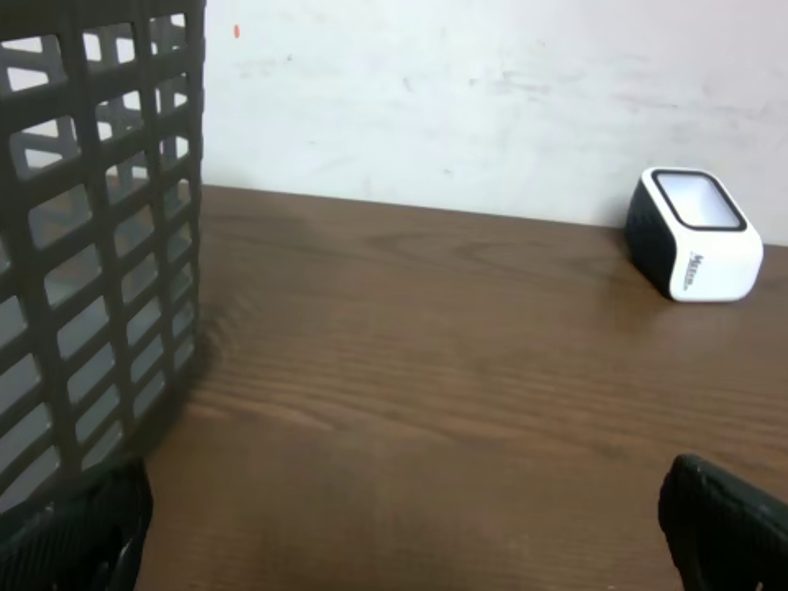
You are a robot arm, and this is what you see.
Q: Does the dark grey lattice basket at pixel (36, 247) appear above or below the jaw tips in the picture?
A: The dark grey lattice basket at pixel (36, 247) appears above the jaw tips in the picture.
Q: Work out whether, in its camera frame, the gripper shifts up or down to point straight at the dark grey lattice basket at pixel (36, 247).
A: Nudge it up.
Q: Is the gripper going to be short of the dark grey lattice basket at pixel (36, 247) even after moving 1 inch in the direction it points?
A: yes
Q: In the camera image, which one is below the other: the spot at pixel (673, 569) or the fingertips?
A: The spot at pixel (673, 569) appears below the fingertips in the camera image.
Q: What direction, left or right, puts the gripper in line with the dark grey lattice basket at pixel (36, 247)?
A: Left!
